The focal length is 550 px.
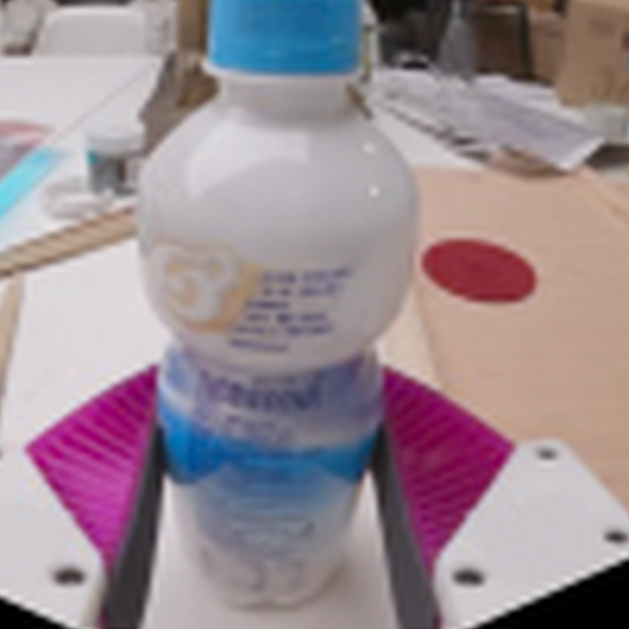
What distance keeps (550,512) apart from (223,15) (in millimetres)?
105

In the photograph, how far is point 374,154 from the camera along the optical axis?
9.3 cm

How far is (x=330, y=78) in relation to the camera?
0.277 feet

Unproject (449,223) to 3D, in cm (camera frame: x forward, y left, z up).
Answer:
(47.6, -12.1, 7.7)

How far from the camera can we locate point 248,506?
0.124 m

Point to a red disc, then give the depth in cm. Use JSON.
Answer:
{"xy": [487, 267], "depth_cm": 41.0}

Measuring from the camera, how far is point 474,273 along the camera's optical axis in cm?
40.0

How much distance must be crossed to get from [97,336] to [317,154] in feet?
0.858

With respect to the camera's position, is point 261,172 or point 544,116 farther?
point 544,116

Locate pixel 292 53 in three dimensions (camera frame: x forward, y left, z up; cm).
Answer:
(8.0, 0.3, 4.1)

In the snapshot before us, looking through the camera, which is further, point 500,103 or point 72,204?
point 500,103

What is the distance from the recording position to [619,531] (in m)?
0.080

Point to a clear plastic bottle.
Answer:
[279,311]

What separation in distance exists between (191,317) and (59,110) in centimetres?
74.9

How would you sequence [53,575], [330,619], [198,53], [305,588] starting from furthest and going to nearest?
[198,53], [330,619], [305,588], [53,575]

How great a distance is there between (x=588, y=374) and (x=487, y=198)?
27.5 cm

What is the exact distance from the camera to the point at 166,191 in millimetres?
89

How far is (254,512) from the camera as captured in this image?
0.125 m

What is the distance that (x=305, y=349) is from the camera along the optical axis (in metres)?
0.097
